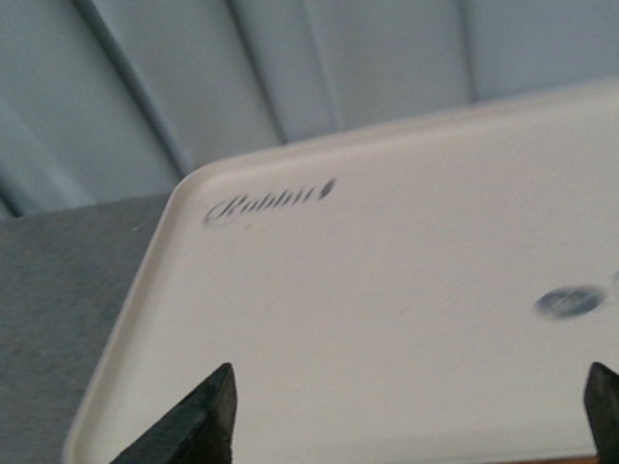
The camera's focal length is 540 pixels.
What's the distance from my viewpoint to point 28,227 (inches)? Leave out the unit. 21.0
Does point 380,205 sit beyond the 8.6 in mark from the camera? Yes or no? yes
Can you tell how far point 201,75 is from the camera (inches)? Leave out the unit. 15.1
